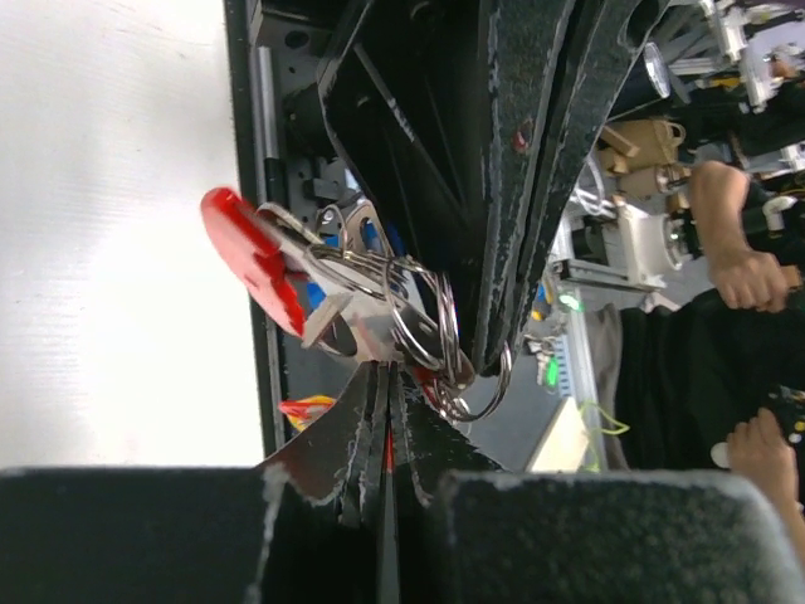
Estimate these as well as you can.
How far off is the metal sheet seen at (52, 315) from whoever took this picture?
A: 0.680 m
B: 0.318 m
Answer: B
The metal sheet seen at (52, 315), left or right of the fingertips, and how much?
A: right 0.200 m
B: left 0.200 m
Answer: B
